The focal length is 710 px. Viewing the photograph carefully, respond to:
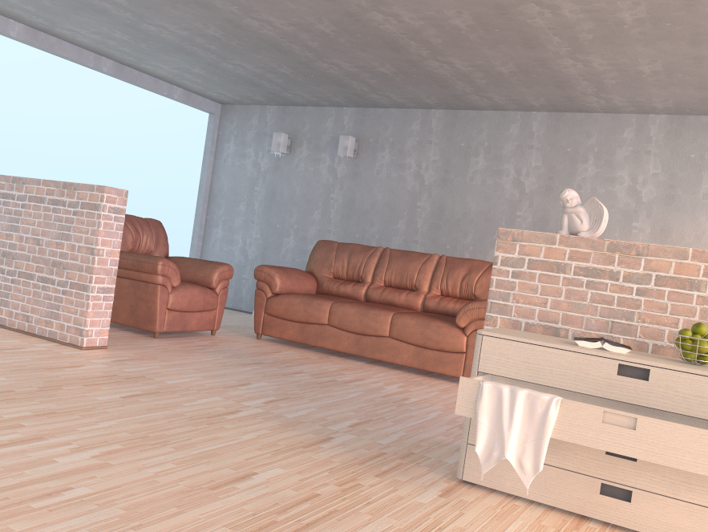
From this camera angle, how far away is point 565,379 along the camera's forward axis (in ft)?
8.75

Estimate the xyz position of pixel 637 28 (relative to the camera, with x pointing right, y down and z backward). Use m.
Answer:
(1.75, -1.46, -4.43)

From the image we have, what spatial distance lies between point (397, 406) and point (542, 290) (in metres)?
1.36

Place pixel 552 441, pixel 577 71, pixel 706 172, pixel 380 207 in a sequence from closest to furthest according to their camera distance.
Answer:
pixel 552 441, pixel 577 71, pixel 706 172, pixel 380 207

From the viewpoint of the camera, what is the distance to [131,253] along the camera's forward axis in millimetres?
5472

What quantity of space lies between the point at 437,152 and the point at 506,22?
279 cm

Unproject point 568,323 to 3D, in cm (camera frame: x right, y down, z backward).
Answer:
(93, 25, -312)

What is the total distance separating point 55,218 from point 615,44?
12.8ft

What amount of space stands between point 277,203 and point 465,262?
9.39 feet

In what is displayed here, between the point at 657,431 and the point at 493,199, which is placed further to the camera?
the point at 493,199

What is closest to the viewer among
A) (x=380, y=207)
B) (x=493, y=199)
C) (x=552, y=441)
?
(x=552, y=441)

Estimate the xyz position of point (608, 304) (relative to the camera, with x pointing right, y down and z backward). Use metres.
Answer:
(1.08, 0.16, -3.04)

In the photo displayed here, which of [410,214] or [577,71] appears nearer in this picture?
[577,71]

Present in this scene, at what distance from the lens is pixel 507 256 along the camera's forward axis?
3.26m

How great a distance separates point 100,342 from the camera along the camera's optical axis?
4.61 m

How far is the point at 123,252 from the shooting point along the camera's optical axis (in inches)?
217

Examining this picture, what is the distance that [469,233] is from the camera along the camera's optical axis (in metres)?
7.17

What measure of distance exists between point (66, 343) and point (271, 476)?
2546mm

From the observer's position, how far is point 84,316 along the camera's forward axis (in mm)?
4502

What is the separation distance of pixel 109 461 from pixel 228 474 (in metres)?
0.42

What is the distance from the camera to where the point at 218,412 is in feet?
11.1

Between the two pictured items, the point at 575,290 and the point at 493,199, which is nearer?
the point at 575,290

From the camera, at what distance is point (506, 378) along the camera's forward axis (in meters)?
2.91
